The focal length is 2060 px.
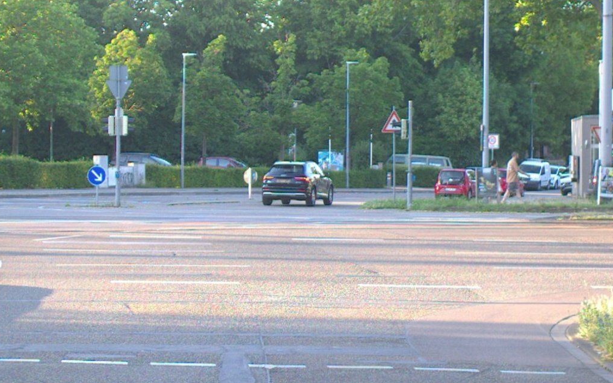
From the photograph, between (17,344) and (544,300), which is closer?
(17,344)

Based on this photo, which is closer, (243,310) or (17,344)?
(17,344)

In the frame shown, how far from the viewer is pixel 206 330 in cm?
1897

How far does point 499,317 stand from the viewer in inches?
846

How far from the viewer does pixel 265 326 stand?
768 inches

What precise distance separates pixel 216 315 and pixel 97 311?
1254mm

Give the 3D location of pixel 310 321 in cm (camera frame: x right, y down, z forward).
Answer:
(4, 128, 2042)

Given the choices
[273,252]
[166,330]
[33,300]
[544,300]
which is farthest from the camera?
[273,252]

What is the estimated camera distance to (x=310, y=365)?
637 inches

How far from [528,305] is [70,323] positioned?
6211mm

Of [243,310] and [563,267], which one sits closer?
[243,310]

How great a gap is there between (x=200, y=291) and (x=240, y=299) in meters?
0.86

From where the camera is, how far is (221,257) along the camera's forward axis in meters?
29.7

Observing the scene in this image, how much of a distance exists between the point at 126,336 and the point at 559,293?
8305 mm

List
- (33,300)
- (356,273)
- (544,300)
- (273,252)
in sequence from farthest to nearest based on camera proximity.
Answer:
(273,252) → (356,273) → (544,300) → (33,300)

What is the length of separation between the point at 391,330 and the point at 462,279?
7.10m

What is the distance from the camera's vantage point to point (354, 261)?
29.3m

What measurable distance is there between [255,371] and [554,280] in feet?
37.5

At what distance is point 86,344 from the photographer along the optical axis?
17.2 m

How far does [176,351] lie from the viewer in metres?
16.9

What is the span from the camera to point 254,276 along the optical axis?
86.4 ft

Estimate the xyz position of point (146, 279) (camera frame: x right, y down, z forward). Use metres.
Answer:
(-1.96, 1.07, 25.29)

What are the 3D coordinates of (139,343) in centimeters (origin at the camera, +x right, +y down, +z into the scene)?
(-142, 128, 1749)
